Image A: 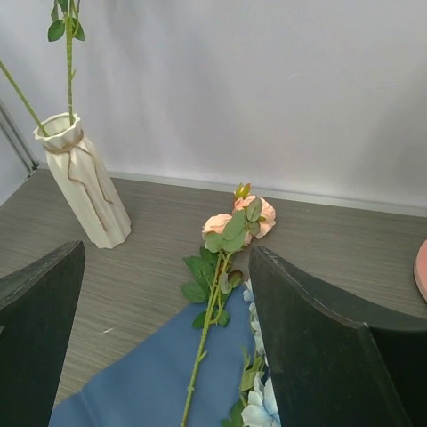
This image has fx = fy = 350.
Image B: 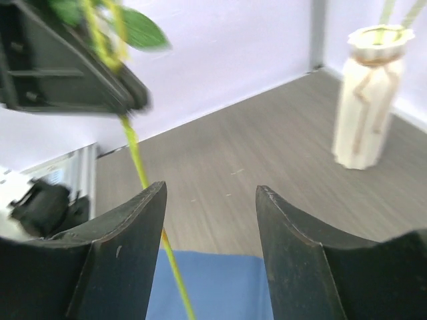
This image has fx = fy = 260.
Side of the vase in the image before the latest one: left.
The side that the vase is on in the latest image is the right.
